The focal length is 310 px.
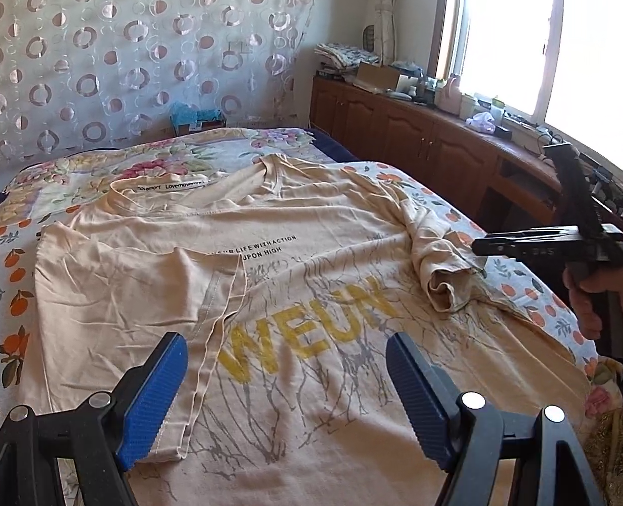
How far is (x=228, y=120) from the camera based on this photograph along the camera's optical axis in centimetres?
186.6

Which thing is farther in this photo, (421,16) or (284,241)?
(421,16)

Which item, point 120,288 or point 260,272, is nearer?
point 120,288

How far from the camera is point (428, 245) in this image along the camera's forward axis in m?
0.29

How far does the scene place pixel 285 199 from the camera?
1.155 feet

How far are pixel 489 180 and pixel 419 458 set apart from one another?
1327mm

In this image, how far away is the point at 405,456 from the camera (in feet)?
0.48

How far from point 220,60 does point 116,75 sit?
652 millimetres

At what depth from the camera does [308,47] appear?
5.978 feet

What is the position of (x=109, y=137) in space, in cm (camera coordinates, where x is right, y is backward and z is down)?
(-122.1, -152.2, -72.3)

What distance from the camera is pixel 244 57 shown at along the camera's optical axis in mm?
1673

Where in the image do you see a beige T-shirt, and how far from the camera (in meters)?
[294, 314], 0.227 meters

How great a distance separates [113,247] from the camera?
0.24m

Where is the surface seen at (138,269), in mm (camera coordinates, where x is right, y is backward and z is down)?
(-139, -225, 13)

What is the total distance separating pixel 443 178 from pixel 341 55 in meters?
1.06

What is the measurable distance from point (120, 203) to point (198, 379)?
0.765ft

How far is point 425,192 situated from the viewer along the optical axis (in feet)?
1.50

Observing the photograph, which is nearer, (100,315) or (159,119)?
(100,315)
